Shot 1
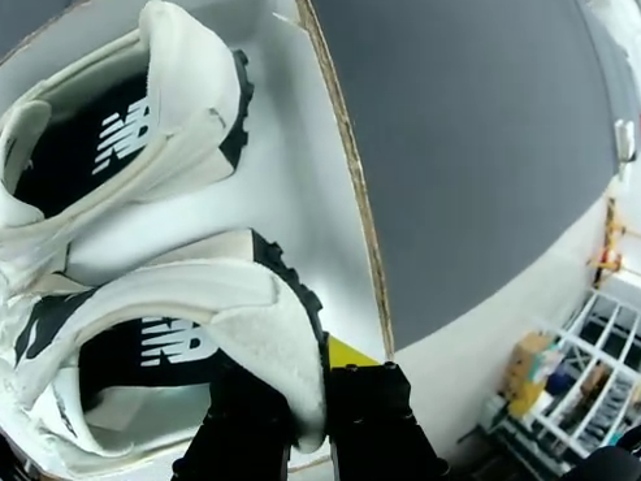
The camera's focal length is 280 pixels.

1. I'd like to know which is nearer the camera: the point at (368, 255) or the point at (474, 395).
I'd say the point at (368, 255).
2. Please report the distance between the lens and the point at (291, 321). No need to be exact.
Depth: 9 cm.
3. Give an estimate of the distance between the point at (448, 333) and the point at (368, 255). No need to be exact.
Roughly 169 cm in a straight line.
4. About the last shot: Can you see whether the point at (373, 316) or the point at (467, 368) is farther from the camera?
My answer is the point at (467, 368).
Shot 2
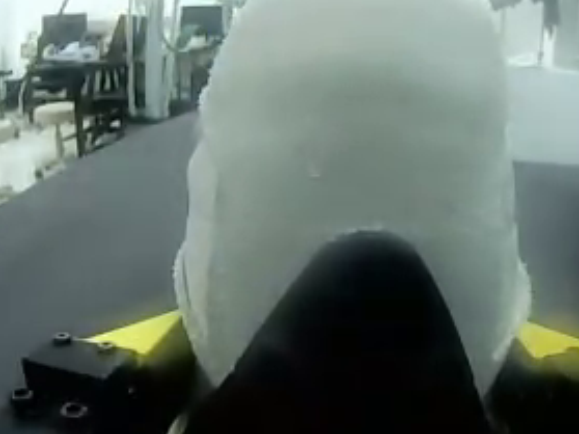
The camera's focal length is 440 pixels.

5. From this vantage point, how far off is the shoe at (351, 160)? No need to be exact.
Looks like 8 cm.
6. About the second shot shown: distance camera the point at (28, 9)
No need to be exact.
Looks like 421 cm.
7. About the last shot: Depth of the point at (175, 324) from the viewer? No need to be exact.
The point at (175, 324) sits about 11 cm away.
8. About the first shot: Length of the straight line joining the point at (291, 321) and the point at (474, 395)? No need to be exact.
The distance is about 262 cm.
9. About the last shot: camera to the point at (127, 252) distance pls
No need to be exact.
Its depth is about 21 cm.
